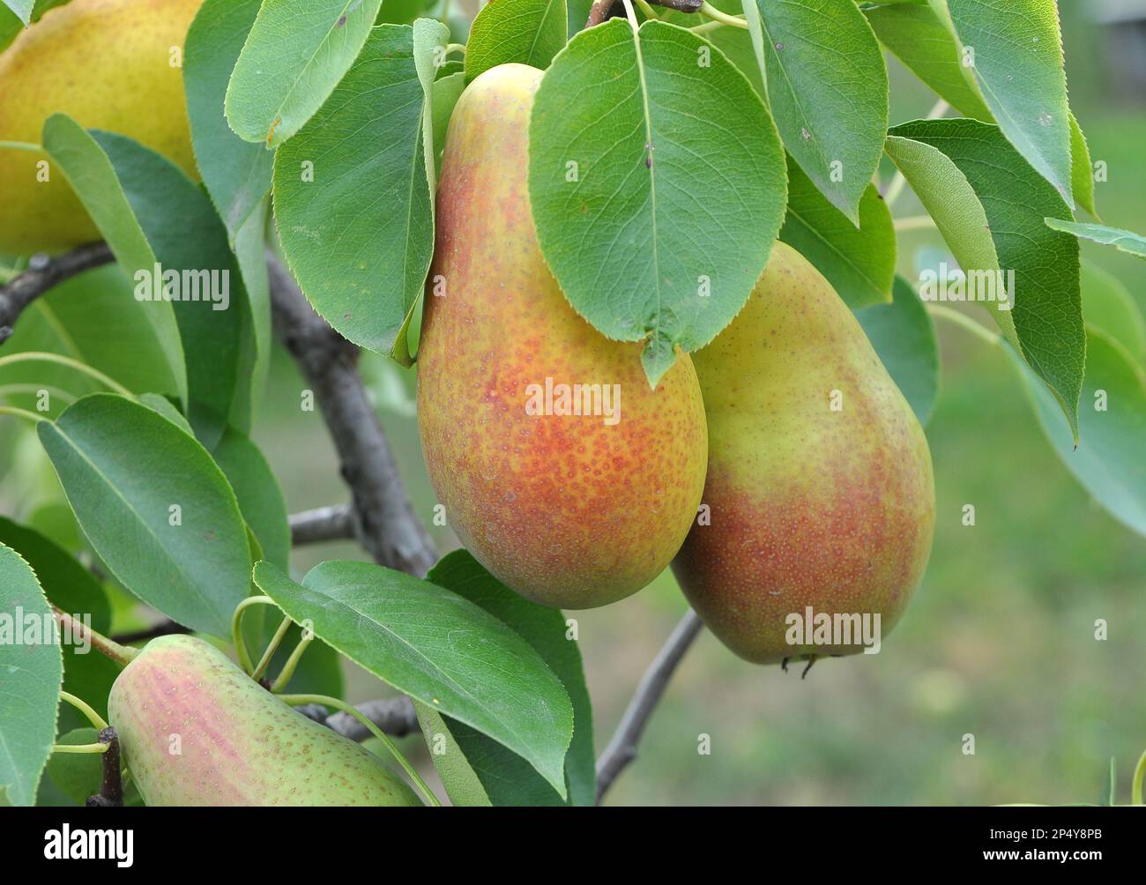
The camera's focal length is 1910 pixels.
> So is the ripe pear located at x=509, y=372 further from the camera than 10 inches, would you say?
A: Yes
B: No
A
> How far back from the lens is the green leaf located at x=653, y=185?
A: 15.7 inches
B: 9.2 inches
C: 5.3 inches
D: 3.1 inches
A
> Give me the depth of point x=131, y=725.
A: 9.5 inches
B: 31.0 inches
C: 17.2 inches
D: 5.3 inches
C
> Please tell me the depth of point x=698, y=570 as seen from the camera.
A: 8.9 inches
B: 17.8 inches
B
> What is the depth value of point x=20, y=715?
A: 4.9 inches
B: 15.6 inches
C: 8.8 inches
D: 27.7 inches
B
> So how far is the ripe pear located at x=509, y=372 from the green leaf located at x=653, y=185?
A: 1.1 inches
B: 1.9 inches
B
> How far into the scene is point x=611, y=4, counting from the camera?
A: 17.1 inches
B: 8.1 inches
A
